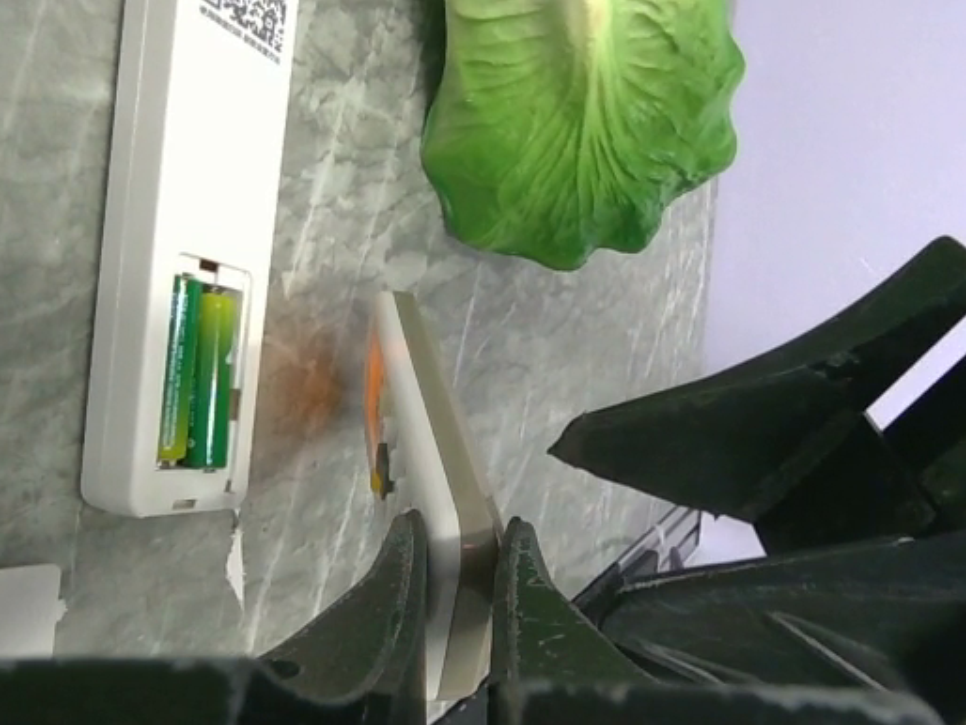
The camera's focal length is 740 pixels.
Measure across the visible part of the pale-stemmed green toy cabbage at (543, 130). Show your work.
Real size ≈ 11.8 cm
Endpoints: (425, 130), (732, 130)
Size in pixels = 732 − 425 = 307 px
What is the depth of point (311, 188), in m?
0.228
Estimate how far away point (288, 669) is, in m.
0.075
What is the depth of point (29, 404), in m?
0.161
